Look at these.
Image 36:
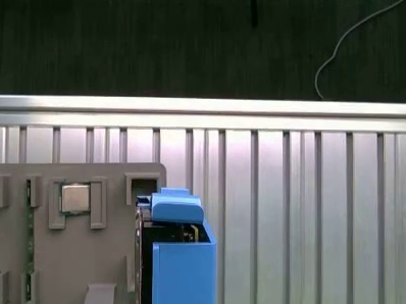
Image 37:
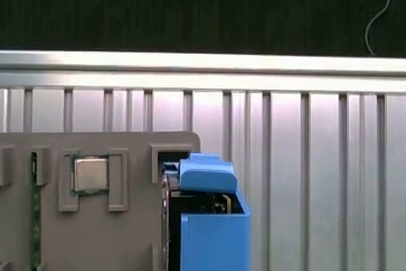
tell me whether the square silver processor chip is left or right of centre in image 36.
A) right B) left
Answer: B
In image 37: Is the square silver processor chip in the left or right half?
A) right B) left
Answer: B
